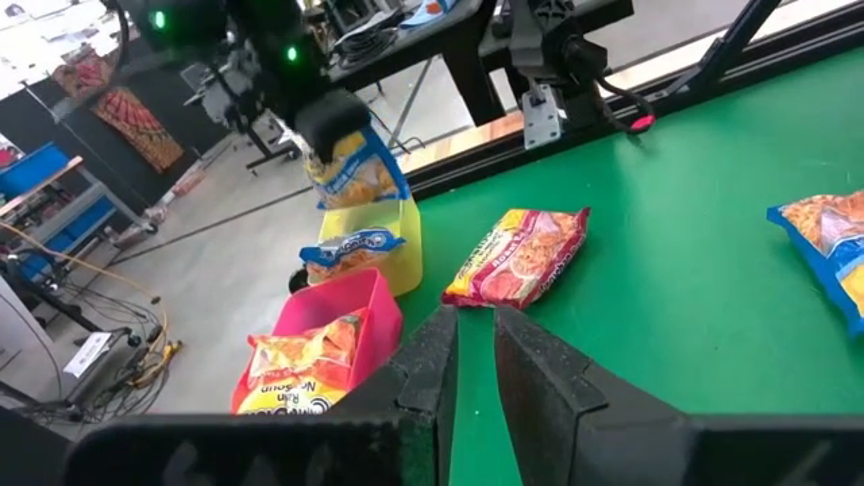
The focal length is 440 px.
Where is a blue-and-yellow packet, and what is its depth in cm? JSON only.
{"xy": [361, 180], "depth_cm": 54.1}
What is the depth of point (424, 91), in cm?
376.3
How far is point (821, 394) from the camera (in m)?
0.258
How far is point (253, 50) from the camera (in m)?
0.372
